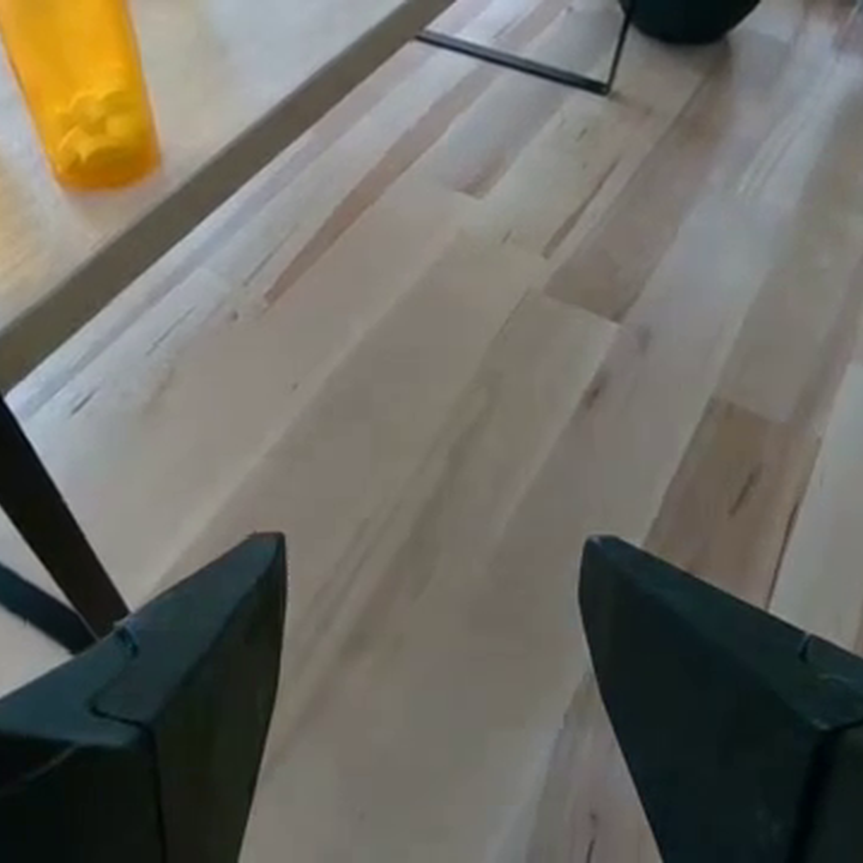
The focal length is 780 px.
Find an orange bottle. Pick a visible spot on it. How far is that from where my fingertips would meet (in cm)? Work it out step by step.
Where the fingertips would meet: pixel (449, 574), depth ≈ 11.0 cm
Orange bottle: pixel (70, 111), depth ≈ 14.5 cm
Ahead = object depth - fingertip depth = 14.5 - 11.0 = 3.5 cm
Right of the fingertips ≈ -6.8 cm
Down from the fingertips ≈ -8.1 cm
Straight-line distance = sqrt(ahead^2 + right^2 + down^2) = sqrt(3.5^2 + (-6.8)^2 + (-8.1)^2) = 11.1 cm
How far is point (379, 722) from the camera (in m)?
0.237
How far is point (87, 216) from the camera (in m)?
0.148
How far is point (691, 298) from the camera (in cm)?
34.8
